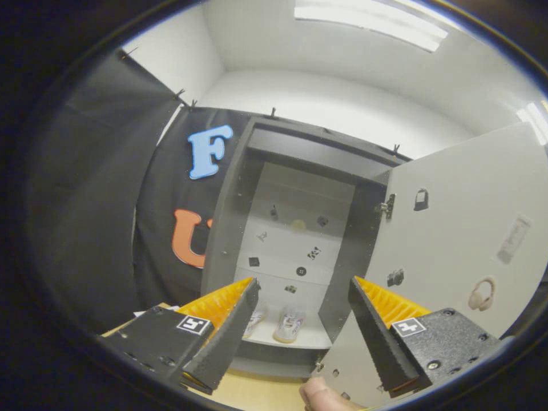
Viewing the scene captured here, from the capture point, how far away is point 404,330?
0.051m

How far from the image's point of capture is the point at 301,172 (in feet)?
2.253

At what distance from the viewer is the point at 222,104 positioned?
117.4 cm

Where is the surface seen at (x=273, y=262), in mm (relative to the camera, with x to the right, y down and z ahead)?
(-8, 231, 632)

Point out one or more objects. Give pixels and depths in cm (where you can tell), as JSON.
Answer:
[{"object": "door", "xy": [463, 228], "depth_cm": 14.7}, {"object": "metal hinge", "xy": [387, 206], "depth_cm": 35.2}, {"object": "shoes", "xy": [283, 326], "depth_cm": 46.3}, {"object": "ceiling light", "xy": [371, 25]}]

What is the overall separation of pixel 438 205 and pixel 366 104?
1351 mm

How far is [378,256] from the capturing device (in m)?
0.339

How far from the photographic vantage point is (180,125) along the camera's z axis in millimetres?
985

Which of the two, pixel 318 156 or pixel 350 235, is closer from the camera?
pixel 318 156

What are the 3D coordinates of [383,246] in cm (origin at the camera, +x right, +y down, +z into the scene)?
(22.6, 9.7, 33.3)

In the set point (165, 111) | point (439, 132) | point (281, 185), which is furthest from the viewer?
point (439, 132)

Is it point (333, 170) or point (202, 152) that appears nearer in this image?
point (333, 170)

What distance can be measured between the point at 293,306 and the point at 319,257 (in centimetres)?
23.8

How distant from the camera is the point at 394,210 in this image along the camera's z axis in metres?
0.332

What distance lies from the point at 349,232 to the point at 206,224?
2.202 feet

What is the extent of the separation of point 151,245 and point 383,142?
1.575m

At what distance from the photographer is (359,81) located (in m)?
1.209

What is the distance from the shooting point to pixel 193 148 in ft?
3.171
